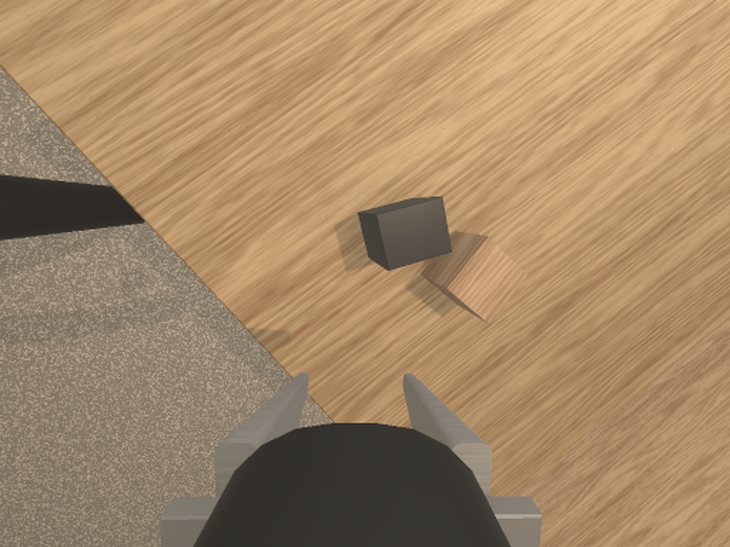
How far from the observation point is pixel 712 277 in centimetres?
42.3

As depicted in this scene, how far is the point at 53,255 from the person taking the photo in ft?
3.31

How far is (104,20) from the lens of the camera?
22.2 cm

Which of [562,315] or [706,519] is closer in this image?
[562,315]

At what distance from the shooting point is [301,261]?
291mm

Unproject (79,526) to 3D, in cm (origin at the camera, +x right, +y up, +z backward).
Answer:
(-112.9, -100.0, -121.7)

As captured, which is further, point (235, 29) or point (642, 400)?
point (642, 400)

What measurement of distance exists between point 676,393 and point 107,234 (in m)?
1.55

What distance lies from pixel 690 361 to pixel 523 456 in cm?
45.9

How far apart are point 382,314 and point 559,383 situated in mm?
267

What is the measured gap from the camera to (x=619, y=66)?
1.062ft

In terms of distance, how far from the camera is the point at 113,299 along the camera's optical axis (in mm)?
1076

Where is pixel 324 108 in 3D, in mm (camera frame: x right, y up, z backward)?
(-35, 143, -268)

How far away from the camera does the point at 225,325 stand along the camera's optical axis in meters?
1.18

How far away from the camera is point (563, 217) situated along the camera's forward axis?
348mm

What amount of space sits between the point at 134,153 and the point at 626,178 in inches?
19.58

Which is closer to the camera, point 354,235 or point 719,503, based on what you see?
point 354,235

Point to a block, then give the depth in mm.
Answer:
(405,231), 238 mm
